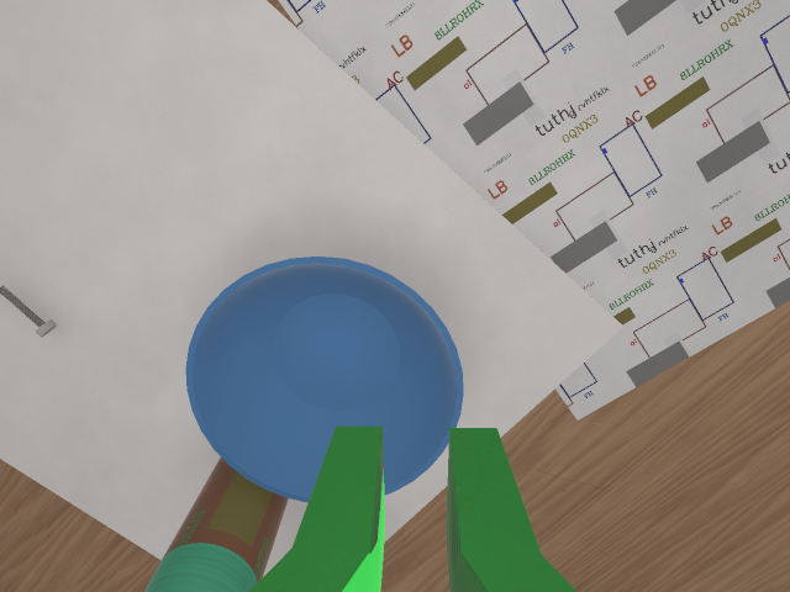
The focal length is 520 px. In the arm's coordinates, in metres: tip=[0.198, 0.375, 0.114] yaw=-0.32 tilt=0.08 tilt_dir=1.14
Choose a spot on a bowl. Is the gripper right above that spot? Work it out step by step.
Bowl: pixel (321, 371)
Spot straight below the gripper: (413, 248)
Error right in the image ≈ -0.049 m
Error up in the image ≈ -0.067 m
Image right, in the arm's axes = (cos(yaw), sin(yaw)) = (cos(-0.32), sin(-0.32)) = (0.949, -0.315)
Image up, in the arm's axes = (-sin(yaw), cos(yaw)) = (0.315, 0.949)
Move = error right × image right + error up × image up = -0.049 × (0.949, -0.315) + (-0.067) × (0.315, 0.949) = (-0.068, -0.048) m
New position = tip + move = (0.198, 0.375) + (-0.068, -0.048) = (0.130, 0.327) m
Distance to move = √((-0.068)² + (-0.048)²) = 0.083 m
Lined up (within 0.02 m)? 0.083 ≥ 0.02, so no
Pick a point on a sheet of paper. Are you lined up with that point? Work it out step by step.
Sheet of paper: pixel (604, 148)
Spot straight below the gripper: (413, 248)
Error right in the image ≈ 0.090 m
Error up in the image ≈ 0.048 m
Image right, in the arm's axes = (cos(yaw), sin(yaw)) = (cos(-0.32), sin(-0.32)) = (0.949, -0.315)
Image up, in the arm's axes = (-sin(yaw), cos(yaw)) = (0.315, 0.949)
Move = error right × image right + error up × image up = 0.090 × (0.949, -0.315) + 0.048 × (0.315, 0.949) = (0.101, 0.017) m
New position = tip + move = (0.198, 0.375) + (0.101, 0.017) = (0.299, 0.392) m
Distance to move = √(0.101² + 0.017²) = 0.102 m
Lined up (within 0.02 m)? 0.102 ≥ 0.02, so no
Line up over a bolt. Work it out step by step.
Bolt: pixel (27, 312)
Spot straight below the gripper: (413, 248)
Error right in the image ≈ -0.202 m
Error up in the image ≈ -0.033 m
Image right, in the arm's axes = (cos(yaw), sin(yaw)) = (cos(-0.32), sin(-0.32)) = (0.949, -0.315)
Image up, in the arm's axes = (-sin(yaw), cos(yaw)) = (0.315, 0.949)
Move = error right × image right + error up × image up = -0.202 × (0.949, -0.315) + (-0.033) × (0.315, 0.949) = (-0.202, 0.032) m
New position = tip + move = (0.198, 0.375) + (-0.202, 0.032) = (-0.004, 0.407) m
Distance to move = √((-0.202)² + 0.032²) = 0.205 m
Lined up to begin with (within 0.02 m)? 0.205 ≥ 0.02, so no
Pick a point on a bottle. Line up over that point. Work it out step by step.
Bottle: pixel (222, 537)
Spot straight below the gripper: (413, 248)
Error right in the image ≈ -0.083 m
Error up in the image ≈ -0.110 m
Image right, in the arm's axes = (cos(yaw), sin(yaw)) = (cos(-0.32), sin(-0.32)) = (0.949, -0.315)
Image up, in the arm's axes = (-sin(yaw), cos(yaw)) = (0.315, 0.949)
Move = error right × image right + error up × image up = -0.083 × (0.949, -0.315) + (-0.110) × (0.315, 0.949) = (-0.113, -0.078) m
New position = tip + move = (0.198, 0.375) + (-0.113, -0.078) = (0.085, 0.297) m
Distance to move = √((-0.113)² + (-0.078)²) = 0.137 m
Lined up to begin with (within 0.02 m)? 0.137 ≥ 0.02, so no
